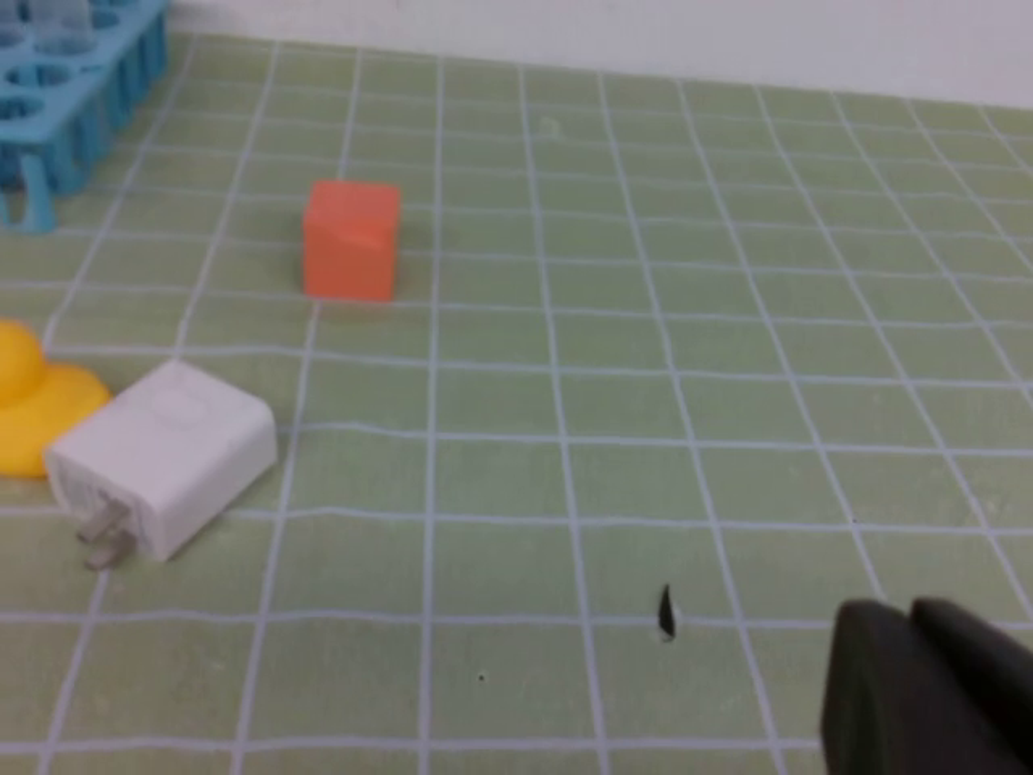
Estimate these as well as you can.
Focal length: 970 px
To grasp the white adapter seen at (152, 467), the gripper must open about 6.7 cm.
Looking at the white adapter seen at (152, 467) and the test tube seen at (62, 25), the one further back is the test tube.
